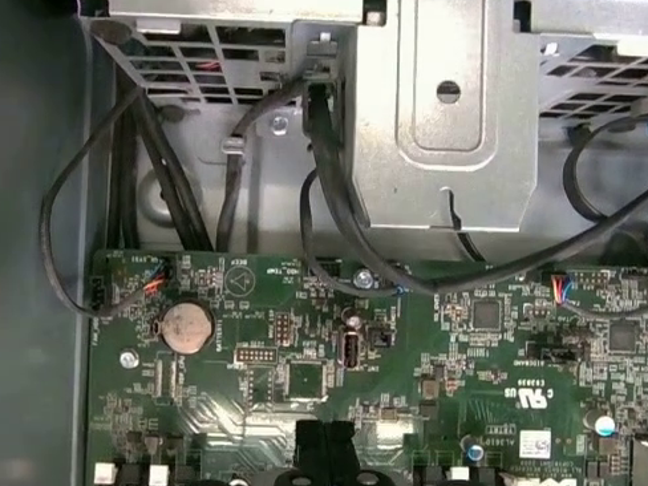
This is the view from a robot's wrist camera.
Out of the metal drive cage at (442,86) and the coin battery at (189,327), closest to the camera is the metal drive cage.
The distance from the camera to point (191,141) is 230 millimeters.
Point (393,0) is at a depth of 136 millimeters.
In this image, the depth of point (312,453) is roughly 128 millimeters.
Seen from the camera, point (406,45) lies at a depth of 136 millimeters.
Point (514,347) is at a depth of 223 millimeters.
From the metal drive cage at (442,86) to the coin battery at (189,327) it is 131 millimeters.
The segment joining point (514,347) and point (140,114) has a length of 182 millimeters.
